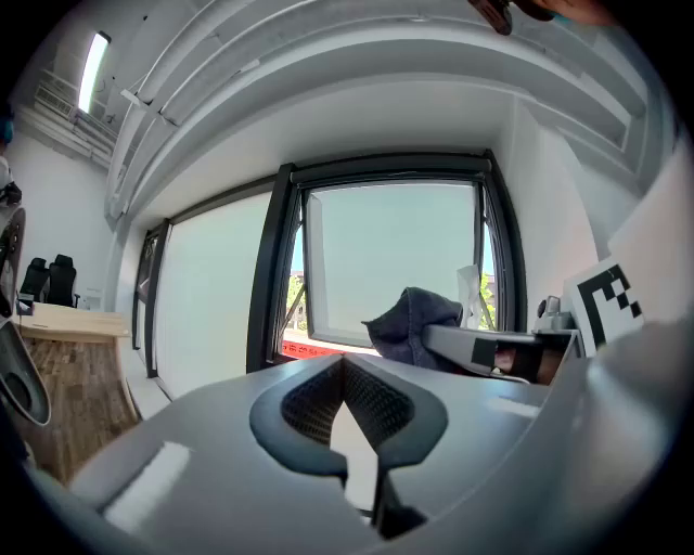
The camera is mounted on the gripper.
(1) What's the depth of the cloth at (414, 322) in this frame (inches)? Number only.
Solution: 6.0
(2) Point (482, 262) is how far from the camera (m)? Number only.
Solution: 0.596
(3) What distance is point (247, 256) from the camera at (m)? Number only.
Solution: 0.872
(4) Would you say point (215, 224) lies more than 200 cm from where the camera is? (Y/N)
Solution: N
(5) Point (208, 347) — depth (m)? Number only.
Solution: 0.977
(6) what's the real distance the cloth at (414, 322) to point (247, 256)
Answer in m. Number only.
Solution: 0.976
